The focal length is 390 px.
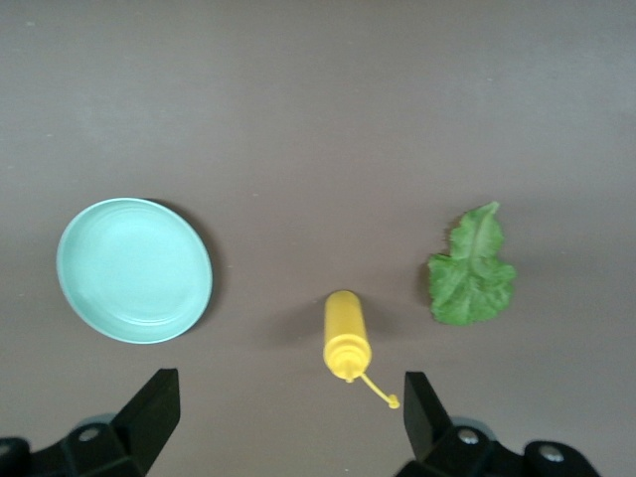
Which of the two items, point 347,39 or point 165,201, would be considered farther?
point 165,201

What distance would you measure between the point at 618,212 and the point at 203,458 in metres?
0.687

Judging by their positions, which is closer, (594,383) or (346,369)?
(346,369)

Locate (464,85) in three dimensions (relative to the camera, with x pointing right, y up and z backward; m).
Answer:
(0.173, 0.185, -0.458)

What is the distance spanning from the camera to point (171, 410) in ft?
0.473

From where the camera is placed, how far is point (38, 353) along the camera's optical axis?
1.813 feet

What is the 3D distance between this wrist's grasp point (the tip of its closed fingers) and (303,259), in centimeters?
35.1

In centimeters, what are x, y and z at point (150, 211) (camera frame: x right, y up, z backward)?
(-21.6, 3.7, -48.8)

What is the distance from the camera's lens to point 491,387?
21.79 inches

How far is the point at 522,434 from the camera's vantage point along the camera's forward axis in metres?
0.571

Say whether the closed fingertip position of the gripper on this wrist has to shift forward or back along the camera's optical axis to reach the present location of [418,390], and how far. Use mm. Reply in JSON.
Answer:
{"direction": "back", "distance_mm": 34}

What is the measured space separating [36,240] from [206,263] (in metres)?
0.237

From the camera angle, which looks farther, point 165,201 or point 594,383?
point 594,383

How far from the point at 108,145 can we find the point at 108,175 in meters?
0.038

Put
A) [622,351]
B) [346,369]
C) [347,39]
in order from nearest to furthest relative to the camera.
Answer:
[346,369]
[347,39]
[622,351]

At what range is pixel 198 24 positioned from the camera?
446 mm

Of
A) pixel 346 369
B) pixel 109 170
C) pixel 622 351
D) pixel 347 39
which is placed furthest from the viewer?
pixel 622 351

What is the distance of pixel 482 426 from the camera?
569mm

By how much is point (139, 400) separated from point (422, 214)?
0.427m

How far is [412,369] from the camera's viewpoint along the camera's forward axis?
21.61 inches

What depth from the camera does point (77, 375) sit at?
560mm

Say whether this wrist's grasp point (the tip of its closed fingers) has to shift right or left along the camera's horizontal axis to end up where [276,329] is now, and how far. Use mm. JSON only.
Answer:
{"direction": "left", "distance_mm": 50}

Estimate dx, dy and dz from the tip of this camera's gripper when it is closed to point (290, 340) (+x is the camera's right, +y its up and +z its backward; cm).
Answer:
(-3.1, -8.1, -37.7)

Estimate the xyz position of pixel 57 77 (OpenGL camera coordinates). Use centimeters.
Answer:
(-31.9, 19.8, -46.2)

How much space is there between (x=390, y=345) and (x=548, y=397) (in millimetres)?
249

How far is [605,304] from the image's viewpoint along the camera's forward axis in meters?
0.521

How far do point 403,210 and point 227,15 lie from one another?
315 millimetres
